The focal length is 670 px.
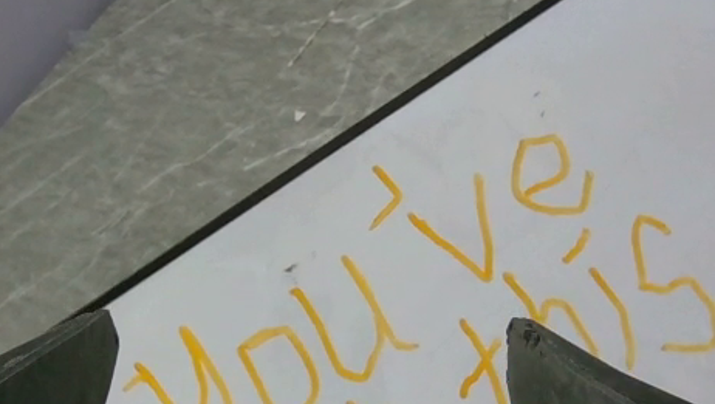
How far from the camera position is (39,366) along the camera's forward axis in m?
0.111

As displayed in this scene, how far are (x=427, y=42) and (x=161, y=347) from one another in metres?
0.403

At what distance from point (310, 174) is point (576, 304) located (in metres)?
0.143

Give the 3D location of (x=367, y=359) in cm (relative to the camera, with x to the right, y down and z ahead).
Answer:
(0.4, 7.4, 31.2)

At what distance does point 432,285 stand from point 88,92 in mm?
522

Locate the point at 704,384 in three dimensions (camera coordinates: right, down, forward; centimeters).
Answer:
(16.7, 8.8, 32.3)

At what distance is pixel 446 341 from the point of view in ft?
1.039

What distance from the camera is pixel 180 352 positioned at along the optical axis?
306mm

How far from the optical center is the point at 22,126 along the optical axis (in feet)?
2.306

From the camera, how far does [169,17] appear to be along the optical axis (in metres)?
0.738

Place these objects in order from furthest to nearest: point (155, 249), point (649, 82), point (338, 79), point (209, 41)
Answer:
1. point (209, 41)
2. point (338, 79)
3. point (155, 249)
4. point (649, 82)

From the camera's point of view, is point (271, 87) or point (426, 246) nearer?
point (426, 246)

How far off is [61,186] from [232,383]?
41.3 centimetres

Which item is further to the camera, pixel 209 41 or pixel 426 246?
pixel 209 41

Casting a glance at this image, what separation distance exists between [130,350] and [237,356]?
5.0cm

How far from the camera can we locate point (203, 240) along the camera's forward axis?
1.035 ft

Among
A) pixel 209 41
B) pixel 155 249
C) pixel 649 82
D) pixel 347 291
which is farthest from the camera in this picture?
pixel 209 41

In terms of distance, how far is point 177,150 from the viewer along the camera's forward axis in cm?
62.0

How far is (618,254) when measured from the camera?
33.0 cm

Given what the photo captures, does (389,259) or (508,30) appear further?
(508,30)

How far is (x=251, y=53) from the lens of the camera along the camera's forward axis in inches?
26.33

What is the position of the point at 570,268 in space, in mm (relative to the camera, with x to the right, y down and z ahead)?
(102, 33, 327)
